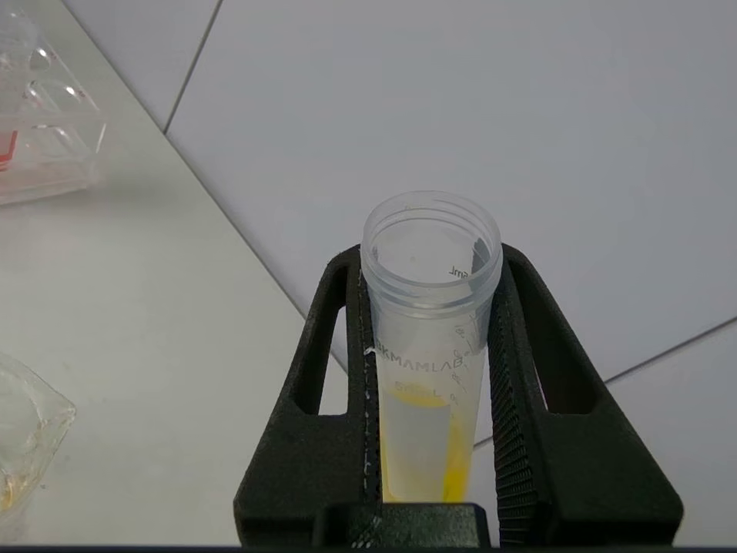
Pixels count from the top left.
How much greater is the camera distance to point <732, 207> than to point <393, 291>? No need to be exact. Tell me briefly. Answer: About 14 centimeters.
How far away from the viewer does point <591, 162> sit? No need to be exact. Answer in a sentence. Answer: It's roughly 28 centimeters from the lens.
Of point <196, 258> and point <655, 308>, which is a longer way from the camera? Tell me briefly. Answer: Farther: point <196, 258>
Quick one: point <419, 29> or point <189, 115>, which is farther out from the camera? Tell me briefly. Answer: Probably point <189, 115>.
